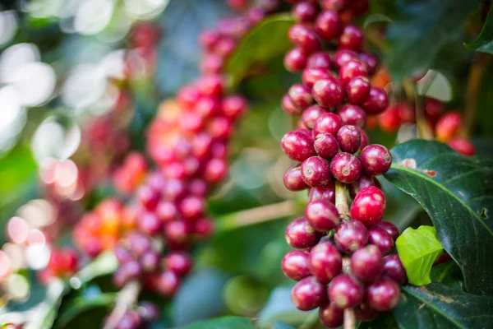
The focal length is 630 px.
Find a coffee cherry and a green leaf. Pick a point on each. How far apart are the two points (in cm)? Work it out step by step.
Coffee cherry: at (368, 206), depth ≈ 22.9 cm
Green leaf: at (260, 46), depth ≈ 35.9 cm
Gap in the image plane ≈ 8.9 cm
Depth gap = 35.9 - 22.9 = 13.0 cm
Straight-line distance = √(gap in the image plane² + depth gap²) = √(8.9² + 13.0²) = 15.8 cm
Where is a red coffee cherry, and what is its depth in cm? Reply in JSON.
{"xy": [325, 261], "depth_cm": 21.9}
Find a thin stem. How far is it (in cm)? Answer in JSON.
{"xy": [473, 92], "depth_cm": 35.7}
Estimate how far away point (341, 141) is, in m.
0.244
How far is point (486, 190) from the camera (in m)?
0.259
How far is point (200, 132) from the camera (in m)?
0.392
